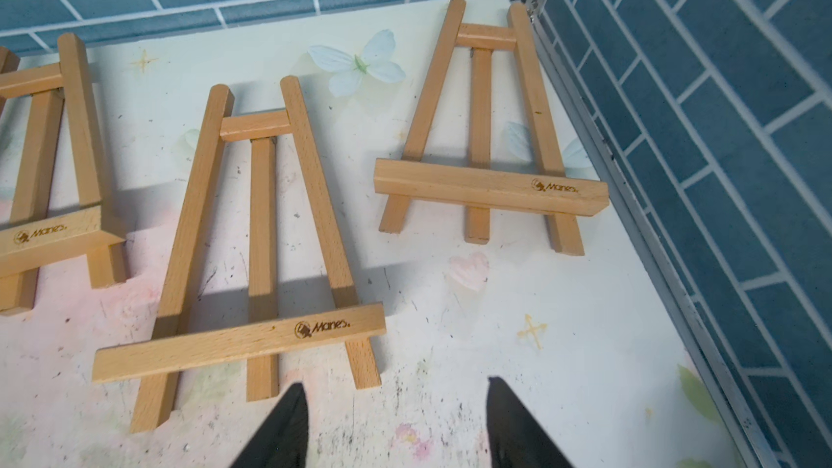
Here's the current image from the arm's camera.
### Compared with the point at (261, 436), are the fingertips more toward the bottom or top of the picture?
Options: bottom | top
top

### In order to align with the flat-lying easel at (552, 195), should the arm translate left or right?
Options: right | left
right

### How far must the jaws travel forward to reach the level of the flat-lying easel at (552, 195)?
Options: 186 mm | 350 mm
186 mm

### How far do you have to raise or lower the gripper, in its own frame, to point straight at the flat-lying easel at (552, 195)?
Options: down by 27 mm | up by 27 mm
down by 27 mm

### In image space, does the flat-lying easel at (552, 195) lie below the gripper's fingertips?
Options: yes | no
no

